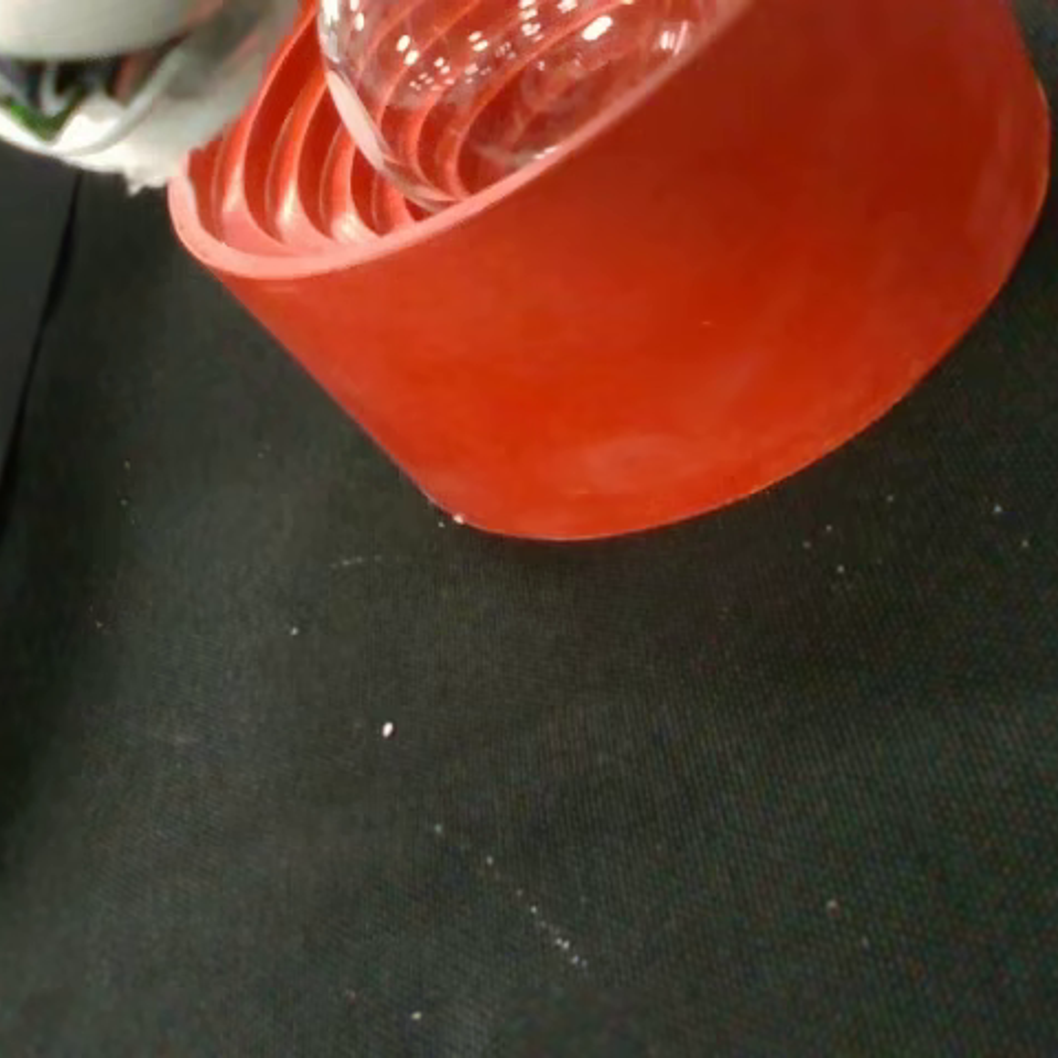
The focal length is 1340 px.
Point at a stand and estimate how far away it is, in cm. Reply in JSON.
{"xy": [651, 307], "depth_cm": 13.1}
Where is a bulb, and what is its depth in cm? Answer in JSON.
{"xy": [508, 78], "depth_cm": 15.3}
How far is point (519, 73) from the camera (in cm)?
15.3
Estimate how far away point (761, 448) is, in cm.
14.5
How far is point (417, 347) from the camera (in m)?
0.14
